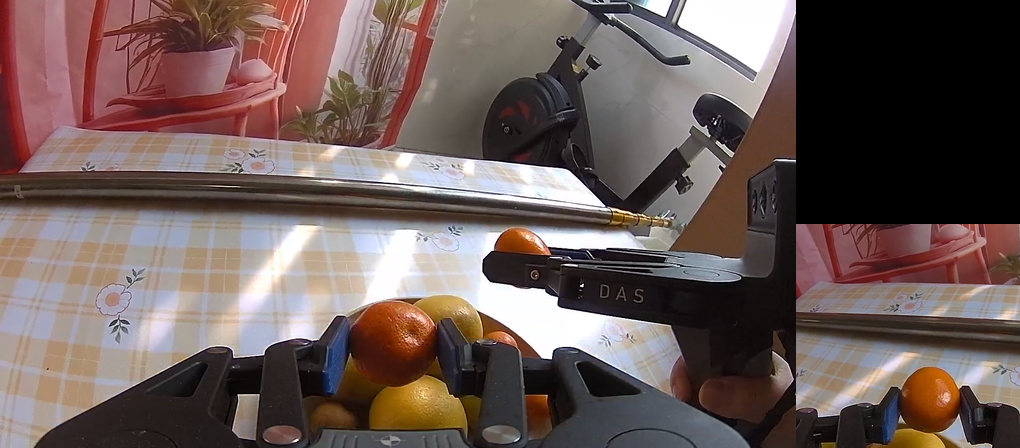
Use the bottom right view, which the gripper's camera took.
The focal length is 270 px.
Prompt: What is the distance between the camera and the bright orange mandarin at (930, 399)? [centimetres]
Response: Maybe 12.1 centimetres.

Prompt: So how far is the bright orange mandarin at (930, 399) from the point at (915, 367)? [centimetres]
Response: approx 19.8 centimetres

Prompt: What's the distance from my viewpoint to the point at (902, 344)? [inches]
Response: Looks like 14.1 inches.

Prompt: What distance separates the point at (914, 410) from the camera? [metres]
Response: It's 0.122 metres away.

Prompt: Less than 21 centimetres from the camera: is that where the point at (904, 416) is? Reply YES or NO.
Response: YES

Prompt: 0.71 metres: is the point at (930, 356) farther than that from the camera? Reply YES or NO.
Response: NO

